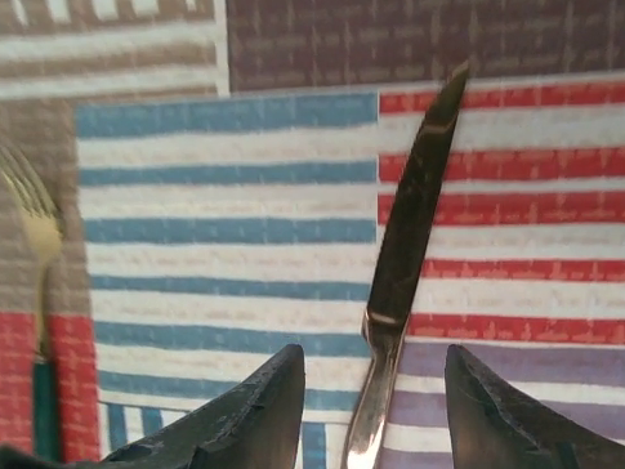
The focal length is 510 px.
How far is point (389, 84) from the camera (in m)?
0.206
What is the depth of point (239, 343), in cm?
24.1
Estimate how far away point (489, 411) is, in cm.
9.3
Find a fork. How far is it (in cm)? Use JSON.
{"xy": [38, 211], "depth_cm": 25.2}
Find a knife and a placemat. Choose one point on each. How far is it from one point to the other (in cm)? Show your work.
Knife: pixel (402, 254), depth ≈ 21.5 cm
Placemat: pixel (605, 258), depth ≈ 19.9 cm
Gap in the image plane ≈ 8.0 cm
Depth gap = 21.5 - 19.9 = 1.6 cm
Distance = √(gap in the image plane² + depth gap²) = √(8.0² + 1.6²) = 8.2 cm
